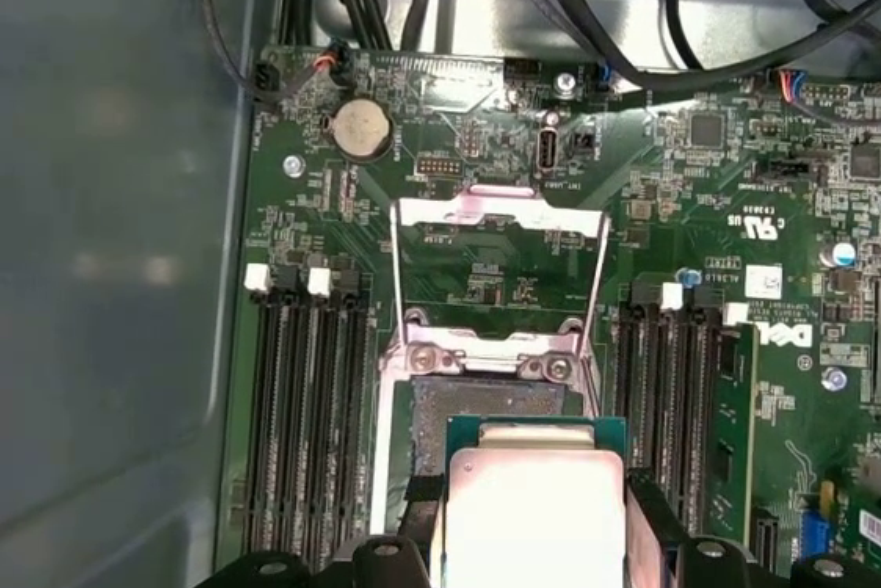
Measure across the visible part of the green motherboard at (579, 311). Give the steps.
True size ~ 22.4 cm
Opposite edges: (238, 308), (876, 315)
Apparent size = sqrt((876 - 238)**2 + (315 - 308)**2) = 638 px
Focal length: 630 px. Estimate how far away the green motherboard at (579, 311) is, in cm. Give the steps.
Depth = focal length * true size / apparent size = 630 * 22.4 / 638 = 22.1 cm
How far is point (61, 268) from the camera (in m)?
0.132
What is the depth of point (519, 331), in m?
0.217
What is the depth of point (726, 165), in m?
0.222
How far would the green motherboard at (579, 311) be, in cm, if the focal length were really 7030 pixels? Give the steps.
Depth = focal length * true size / apparent size = 7030 * 22.4 / 638 = 246.8 cm
